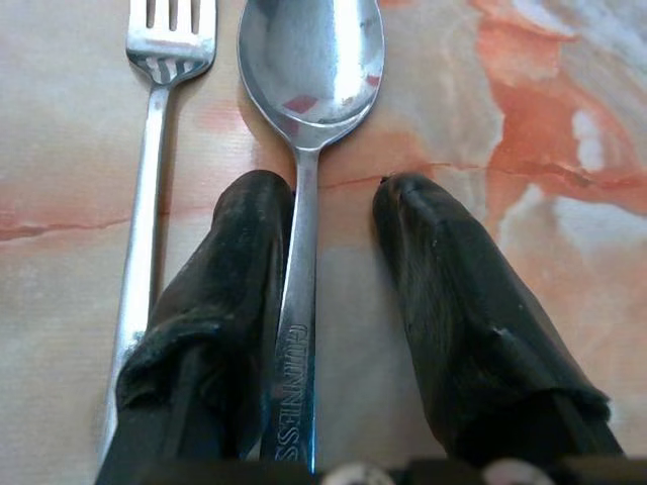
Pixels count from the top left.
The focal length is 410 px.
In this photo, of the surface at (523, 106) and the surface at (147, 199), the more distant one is the surface at (523, 106).
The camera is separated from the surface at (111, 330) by 0.083 m.
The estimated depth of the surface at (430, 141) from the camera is 0.119 m.
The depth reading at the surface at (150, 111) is 0.102 m.
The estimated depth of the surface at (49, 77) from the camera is 0.103 m.
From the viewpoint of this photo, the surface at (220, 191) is 0.098 m away.
